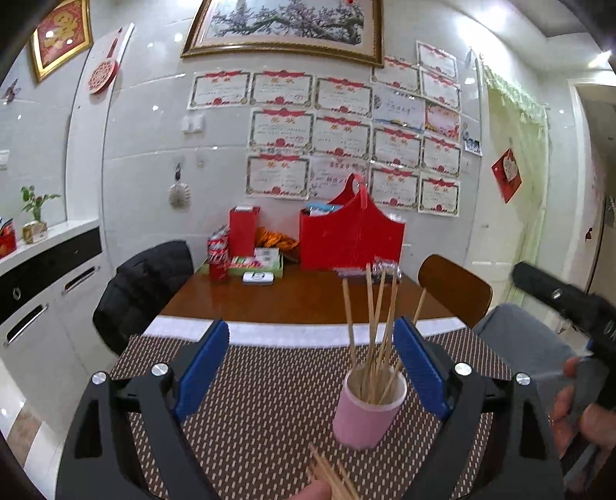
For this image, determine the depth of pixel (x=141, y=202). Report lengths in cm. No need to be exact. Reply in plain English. The z-distance from the camera to pixel (x=141, y=202) is 92 centimetres.
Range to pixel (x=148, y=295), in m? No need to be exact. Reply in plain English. In this image, the depth of pixel (x=148, y=295) is roughly 0.56 metres.
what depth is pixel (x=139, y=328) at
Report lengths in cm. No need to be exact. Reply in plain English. From the lens, pixel (x=139, y=328) is about 49 centimetres away.
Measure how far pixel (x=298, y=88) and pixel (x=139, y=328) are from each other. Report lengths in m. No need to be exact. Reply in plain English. The vector from pixel (x=298, y=88) to pixel (x=139, y=328) has a length of 1.07 metres.
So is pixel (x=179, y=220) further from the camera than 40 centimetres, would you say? yes
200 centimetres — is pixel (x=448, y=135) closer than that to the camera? yes
